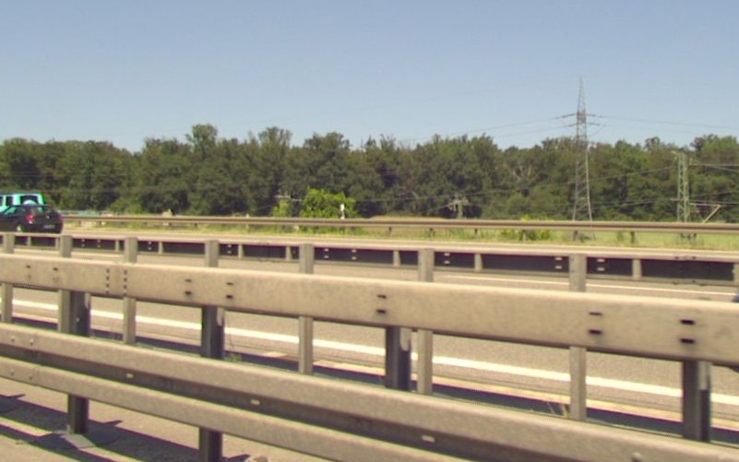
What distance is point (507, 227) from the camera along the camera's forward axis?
31.4 meters

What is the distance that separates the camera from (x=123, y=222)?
4657 cm

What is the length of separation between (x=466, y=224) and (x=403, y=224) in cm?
278

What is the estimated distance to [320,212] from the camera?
44160mm

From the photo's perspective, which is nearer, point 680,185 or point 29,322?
point 29,322

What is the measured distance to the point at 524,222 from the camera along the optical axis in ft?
119

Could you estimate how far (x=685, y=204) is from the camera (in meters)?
59.1

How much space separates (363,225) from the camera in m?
35.7

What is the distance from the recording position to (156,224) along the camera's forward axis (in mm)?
44742

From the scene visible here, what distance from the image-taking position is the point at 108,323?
12351 millimetres

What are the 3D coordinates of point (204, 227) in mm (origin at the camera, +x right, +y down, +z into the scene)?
(-7595, -208, 42331)

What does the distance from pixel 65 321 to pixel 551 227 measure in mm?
20352

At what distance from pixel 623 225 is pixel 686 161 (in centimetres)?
3341

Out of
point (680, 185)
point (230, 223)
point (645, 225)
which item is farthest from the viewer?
point (680, 185)

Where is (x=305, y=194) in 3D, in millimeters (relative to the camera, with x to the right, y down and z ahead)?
(-3129, -1817, 45435)

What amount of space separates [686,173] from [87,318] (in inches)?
2076

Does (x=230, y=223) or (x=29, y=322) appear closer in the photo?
(x=29, y=322)

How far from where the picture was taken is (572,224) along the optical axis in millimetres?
29817

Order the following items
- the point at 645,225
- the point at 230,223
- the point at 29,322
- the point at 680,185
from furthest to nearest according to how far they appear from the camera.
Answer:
the point at 680,185
the point at 230,223
the point at 645,225
the point at 29,322

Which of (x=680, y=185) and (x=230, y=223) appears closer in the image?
(x=230, y=223)

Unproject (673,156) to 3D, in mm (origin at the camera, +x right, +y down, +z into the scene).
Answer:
(20157, -4861, 60596)

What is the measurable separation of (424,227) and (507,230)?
11.7 ft

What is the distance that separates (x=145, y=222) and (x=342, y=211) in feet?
43.5
